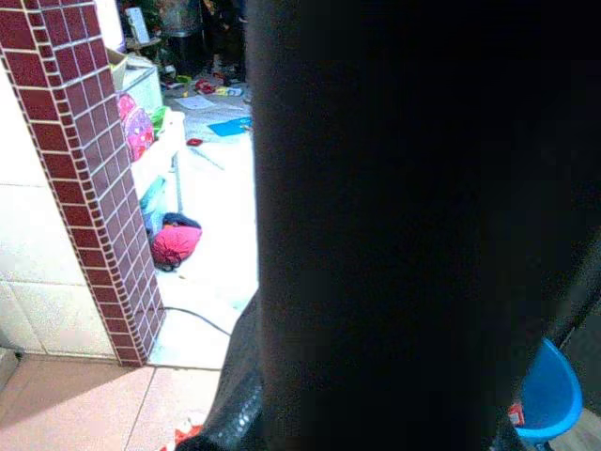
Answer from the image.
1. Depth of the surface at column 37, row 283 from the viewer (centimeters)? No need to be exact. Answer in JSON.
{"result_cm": 76}
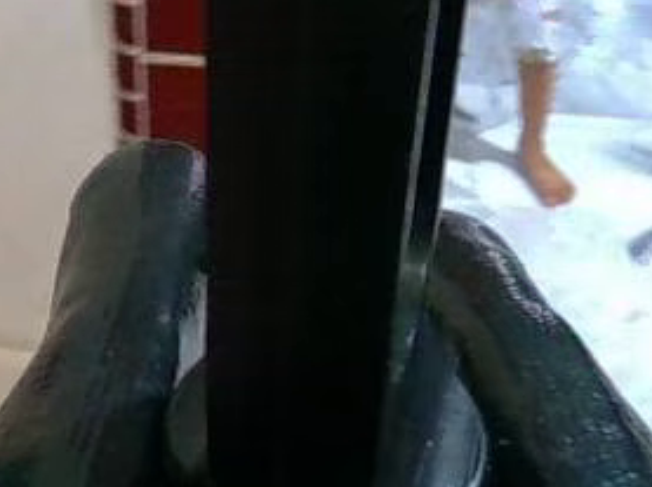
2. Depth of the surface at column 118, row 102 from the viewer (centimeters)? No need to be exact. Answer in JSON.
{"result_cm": 34}
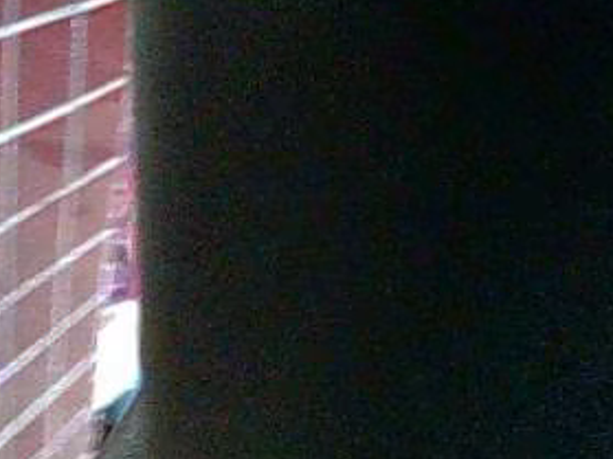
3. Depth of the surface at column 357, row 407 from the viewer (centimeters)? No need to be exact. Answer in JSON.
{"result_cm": 8}
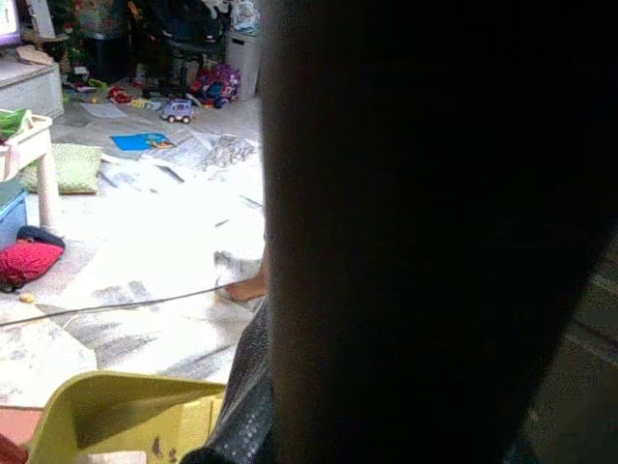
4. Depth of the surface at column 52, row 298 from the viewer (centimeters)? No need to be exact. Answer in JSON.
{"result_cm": 110}
